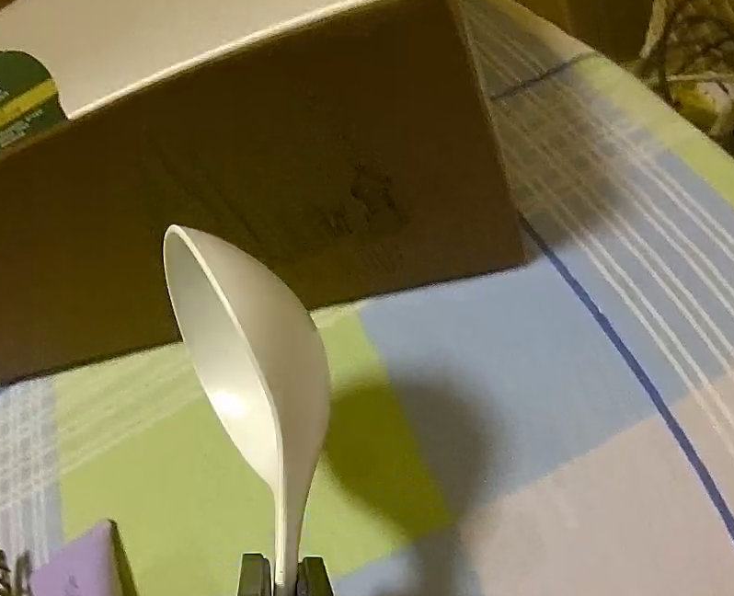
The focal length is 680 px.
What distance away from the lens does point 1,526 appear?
0.882 ft

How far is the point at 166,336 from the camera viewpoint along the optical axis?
0.289 meters

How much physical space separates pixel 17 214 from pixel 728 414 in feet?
0.813

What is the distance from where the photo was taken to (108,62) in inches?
17.41

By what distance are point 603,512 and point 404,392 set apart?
0.082 m

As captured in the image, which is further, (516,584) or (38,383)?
(38,383)

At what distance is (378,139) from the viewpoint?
0.205m

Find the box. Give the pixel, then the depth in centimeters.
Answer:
(190, 205), 22.6 centimeters

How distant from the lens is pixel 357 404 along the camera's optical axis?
242 mm

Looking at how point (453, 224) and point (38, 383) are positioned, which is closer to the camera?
point (453, 224)

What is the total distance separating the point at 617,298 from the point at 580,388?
0.124 ft

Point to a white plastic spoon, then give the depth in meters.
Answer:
(255, 343), 0.130 meters

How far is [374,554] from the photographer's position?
0.205 meters

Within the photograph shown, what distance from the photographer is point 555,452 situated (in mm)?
206

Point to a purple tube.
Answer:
(85, 582)

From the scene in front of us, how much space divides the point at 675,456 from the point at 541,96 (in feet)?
0.609

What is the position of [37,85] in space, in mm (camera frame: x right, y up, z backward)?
(-182, 129, -350)

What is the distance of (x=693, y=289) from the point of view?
22.2 centimetres

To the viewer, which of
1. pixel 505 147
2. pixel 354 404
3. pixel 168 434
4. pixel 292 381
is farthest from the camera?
pixel 505 147

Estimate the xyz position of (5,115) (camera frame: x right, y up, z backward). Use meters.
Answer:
(-0.208, 0.116, -0.359)
